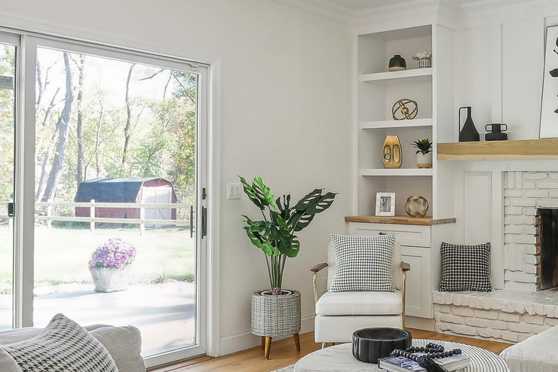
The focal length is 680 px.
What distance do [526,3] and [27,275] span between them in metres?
3.87

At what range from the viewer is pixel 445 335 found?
5045 mm

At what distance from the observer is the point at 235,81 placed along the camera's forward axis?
4921 mm

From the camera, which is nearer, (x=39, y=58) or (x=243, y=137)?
(x=39, y=58)

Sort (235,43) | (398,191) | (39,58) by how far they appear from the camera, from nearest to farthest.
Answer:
(39,58) → (235,43) → (398,191)

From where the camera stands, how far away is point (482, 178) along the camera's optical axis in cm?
538

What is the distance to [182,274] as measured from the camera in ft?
15.6

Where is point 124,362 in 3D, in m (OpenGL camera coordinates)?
(-0.47, -0.56, -2.25)

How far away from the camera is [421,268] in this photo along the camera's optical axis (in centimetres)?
527

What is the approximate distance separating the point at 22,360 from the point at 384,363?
4.82 feet

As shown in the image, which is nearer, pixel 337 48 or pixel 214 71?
pixel 214 71

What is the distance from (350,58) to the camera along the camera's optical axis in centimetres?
583

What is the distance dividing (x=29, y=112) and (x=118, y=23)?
0.74 meters

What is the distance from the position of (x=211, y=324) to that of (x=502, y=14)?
321 cm

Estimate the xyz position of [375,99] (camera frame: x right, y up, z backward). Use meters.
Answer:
(0.86, 0.75, -5.98)

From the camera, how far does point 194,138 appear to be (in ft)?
15.8

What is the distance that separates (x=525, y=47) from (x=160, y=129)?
9.04 feet

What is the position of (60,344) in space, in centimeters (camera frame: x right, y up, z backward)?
(-51, -39, -178)

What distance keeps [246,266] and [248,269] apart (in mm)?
32

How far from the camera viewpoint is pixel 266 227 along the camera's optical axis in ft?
15.7

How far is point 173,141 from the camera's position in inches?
186

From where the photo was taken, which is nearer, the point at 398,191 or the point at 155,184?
the point at 155,184

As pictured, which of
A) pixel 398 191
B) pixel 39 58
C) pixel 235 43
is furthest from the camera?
pixel 398 191
